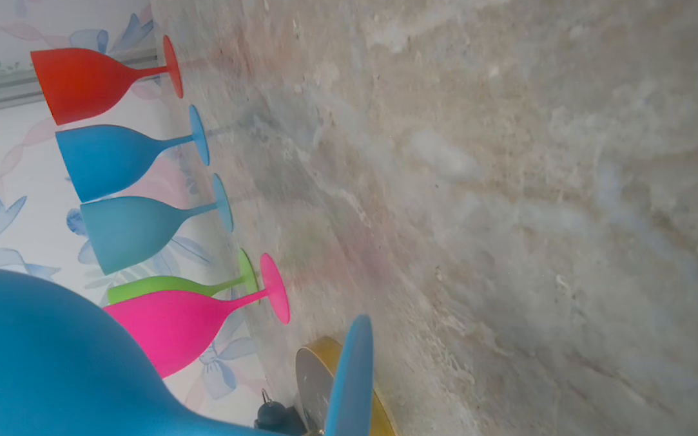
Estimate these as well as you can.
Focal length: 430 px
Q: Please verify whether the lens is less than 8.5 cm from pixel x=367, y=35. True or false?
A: False
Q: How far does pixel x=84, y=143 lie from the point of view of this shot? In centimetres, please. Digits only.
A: 50.5
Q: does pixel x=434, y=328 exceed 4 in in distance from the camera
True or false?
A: True
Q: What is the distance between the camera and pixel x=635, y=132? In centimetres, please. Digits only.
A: 11.3
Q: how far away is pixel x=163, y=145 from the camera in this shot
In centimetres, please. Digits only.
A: 57.5
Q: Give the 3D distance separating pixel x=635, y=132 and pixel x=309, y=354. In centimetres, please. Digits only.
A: 27.2
